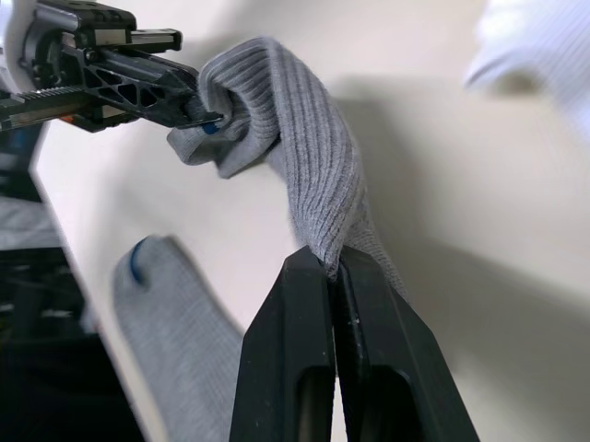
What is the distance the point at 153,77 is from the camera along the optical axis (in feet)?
0.546

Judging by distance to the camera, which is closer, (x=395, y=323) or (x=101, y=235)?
(x=395, y=323)

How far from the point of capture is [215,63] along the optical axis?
0.449 ft

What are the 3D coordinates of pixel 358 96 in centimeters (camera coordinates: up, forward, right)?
(5.2, 15.3, 2.6)

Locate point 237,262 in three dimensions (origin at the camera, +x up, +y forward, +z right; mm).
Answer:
(-22, 185, -30)

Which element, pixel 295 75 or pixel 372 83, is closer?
pixel 295 75

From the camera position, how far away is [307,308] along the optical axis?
0.066 m

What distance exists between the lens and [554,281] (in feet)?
0.315

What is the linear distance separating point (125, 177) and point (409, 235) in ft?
0.864

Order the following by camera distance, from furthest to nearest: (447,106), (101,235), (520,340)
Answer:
1. (101,235)
2. (447,106)
3. (520,340)

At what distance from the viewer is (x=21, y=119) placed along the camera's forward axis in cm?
16.5

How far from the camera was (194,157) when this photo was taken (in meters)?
0.189

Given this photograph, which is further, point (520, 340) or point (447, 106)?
point (447, 106)

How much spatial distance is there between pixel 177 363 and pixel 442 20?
20.4cm

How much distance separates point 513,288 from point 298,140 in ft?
0.243

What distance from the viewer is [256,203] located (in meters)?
0.184

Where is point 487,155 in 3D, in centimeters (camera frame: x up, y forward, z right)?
(2.1, 11.4, 6.0)

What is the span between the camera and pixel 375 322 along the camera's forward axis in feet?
0.211

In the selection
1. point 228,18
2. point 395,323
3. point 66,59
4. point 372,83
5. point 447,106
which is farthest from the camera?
point 228,18

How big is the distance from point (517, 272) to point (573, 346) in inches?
0.86

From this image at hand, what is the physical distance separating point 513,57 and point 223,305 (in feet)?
0.520

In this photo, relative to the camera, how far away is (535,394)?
0.094 metres

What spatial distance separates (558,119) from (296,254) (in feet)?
0.282
